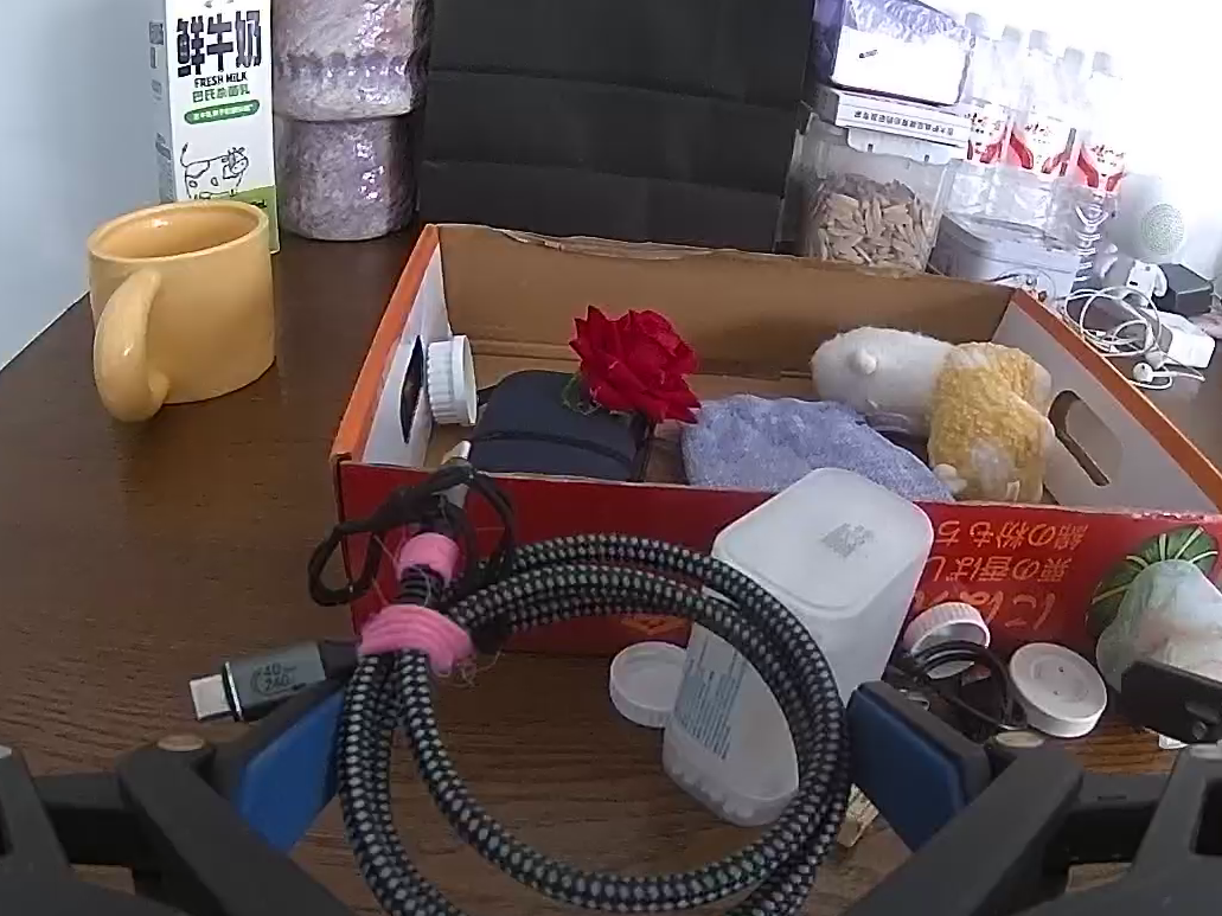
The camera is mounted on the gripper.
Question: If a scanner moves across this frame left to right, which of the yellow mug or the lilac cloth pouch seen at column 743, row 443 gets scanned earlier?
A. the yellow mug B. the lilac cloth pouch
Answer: A. the yellow mug

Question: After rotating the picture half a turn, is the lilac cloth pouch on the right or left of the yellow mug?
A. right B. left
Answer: B. left

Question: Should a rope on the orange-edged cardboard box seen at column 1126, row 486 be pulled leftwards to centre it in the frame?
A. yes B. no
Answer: A. yes

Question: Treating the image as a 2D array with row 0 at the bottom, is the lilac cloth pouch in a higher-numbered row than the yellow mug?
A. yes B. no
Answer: B. no

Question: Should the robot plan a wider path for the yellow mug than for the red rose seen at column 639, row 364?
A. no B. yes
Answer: B. yes

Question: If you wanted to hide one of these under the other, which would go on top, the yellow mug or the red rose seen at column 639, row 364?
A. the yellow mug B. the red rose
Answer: A. the yellow mug

